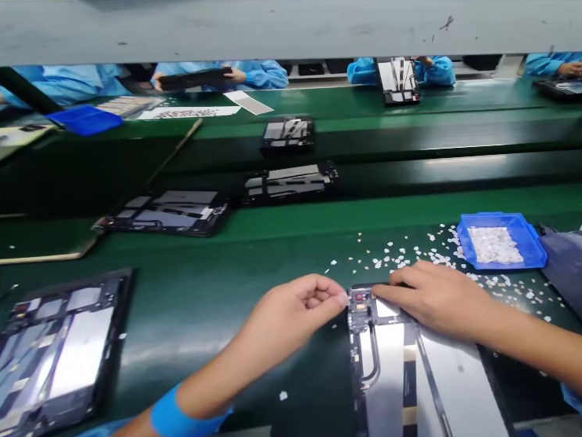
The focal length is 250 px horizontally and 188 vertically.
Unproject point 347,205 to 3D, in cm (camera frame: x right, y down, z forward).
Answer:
(13.0, -3.9, 57.7)

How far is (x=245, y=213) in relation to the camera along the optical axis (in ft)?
2.071

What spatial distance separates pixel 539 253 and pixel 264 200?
592mm

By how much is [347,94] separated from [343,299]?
1.212 metres

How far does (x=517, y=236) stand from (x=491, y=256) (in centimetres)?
8.4

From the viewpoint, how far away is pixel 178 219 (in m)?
0.661

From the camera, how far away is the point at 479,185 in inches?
20.11

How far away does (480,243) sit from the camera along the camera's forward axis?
1.380ft

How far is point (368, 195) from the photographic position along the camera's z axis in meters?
0.587

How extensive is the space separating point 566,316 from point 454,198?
1.153 feet

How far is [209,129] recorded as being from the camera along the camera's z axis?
0.952 metres

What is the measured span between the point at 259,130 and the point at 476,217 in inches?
29.83

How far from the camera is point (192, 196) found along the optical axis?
0.708 metres

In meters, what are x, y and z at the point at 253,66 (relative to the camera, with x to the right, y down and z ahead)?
(-0.173, -0.939, 1.211)

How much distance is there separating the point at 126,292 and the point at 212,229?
0.186 m

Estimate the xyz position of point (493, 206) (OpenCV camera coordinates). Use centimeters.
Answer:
(46.3, -3.3, 47.3)

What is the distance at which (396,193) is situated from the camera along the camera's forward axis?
57.2 centimetres

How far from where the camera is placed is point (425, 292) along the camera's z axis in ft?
0.821
